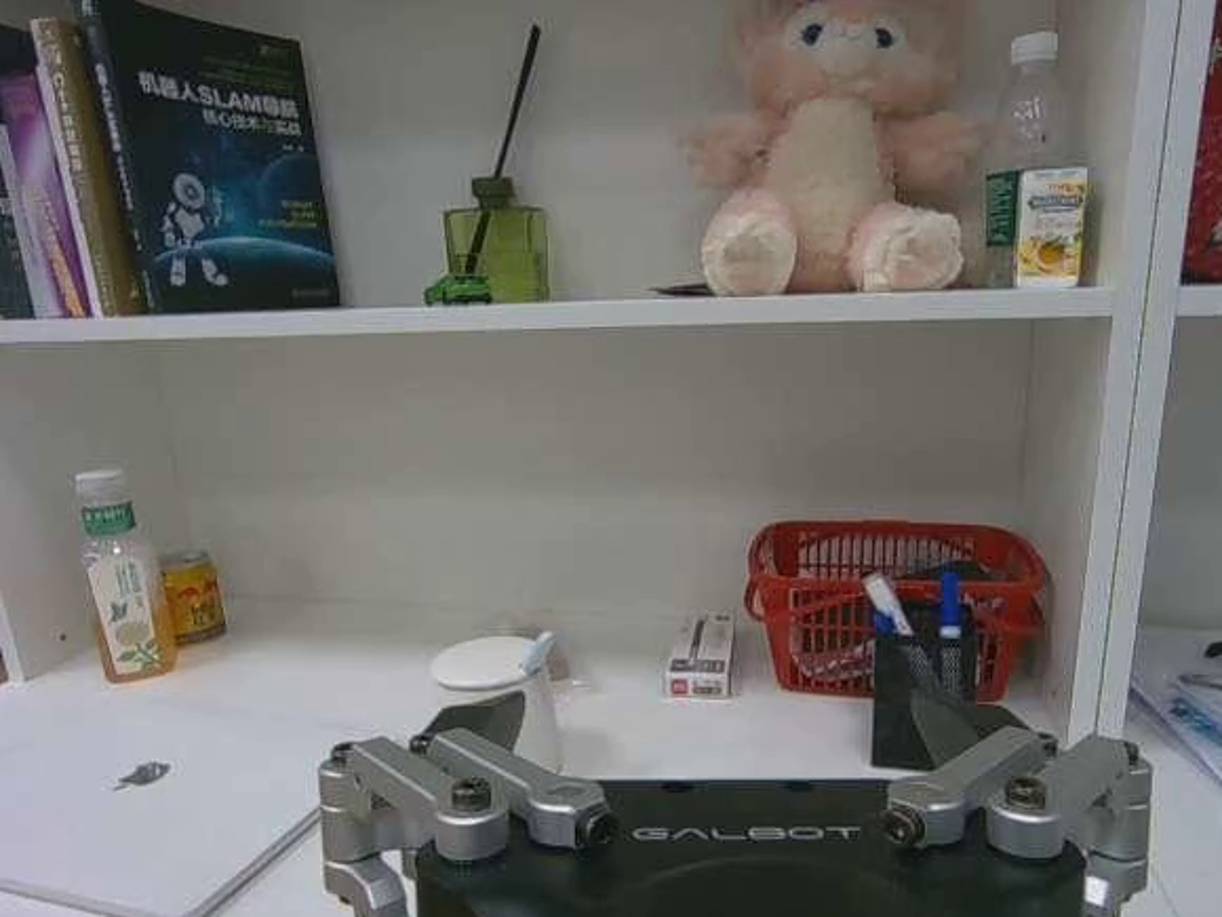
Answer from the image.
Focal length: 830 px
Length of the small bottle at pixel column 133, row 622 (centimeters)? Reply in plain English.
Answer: Maybe 20.4cm.
